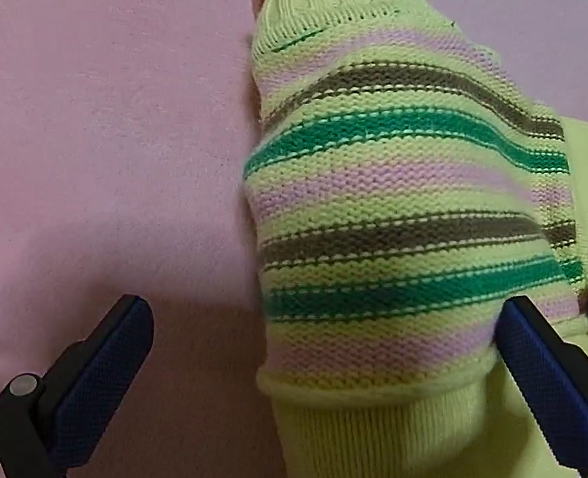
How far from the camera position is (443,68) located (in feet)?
0.334

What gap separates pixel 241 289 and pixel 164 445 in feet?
0.192

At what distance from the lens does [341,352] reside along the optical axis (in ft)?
0.313

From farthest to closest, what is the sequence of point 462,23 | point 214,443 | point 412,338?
point 462,23
point 214,443
point 412,338

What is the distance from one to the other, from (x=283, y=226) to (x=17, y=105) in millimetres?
108

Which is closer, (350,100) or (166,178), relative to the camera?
(350,100)

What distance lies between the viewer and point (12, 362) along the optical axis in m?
0.101

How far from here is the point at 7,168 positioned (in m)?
0.113

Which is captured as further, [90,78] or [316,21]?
[90,78]

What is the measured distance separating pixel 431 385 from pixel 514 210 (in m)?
0.057

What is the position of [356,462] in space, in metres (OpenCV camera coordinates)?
(0.015, 0.057, 0.092)

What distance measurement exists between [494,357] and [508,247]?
0.031 metres

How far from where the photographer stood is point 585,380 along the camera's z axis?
0.066m

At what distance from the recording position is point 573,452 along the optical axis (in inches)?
2.36

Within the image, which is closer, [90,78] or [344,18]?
[344,18]

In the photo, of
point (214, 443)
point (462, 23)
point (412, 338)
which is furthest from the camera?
point (462, 23)

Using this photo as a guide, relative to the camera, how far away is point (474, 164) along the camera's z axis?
0.332ft

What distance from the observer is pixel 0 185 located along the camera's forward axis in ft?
0.362

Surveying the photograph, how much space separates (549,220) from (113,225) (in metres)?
0.151

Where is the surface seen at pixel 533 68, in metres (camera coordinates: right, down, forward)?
(0.166, -0.114, 0.230)

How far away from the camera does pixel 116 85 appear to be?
132 millimetres

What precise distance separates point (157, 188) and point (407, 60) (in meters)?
0.087

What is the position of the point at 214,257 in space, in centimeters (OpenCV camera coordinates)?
(-2.6, 0.6, 13.2)
